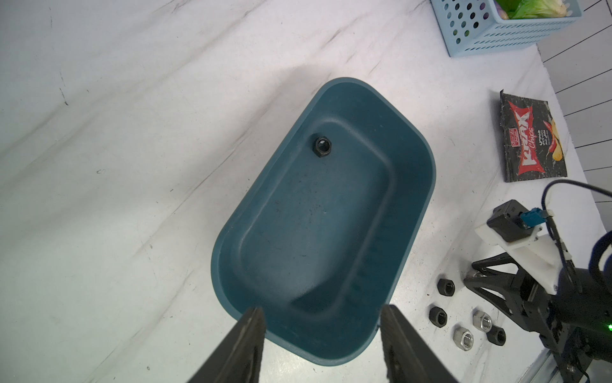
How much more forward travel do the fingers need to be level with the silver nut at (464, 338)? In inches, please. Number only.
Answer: 4.8
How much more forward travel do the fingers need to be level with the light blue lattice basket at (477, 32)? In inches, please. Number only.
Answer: 13.5
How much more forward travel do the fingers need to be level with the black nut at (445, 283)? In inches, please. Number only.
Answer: 6.1
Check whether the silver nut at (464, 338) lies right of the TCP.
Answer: yes
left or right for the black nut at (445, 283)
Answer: right
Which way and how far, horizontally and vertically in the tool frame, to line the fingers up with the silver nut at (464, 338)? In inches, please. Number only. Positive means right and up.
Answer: 8.3, -8.7
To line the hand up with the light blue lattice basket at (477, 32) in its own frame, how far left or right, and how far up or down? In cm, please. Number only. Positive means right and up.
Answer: 25.1, 14.6
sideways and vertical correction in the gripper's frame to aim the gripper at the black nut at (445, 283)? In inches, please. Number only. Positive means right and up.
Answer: 7.1, -6.1
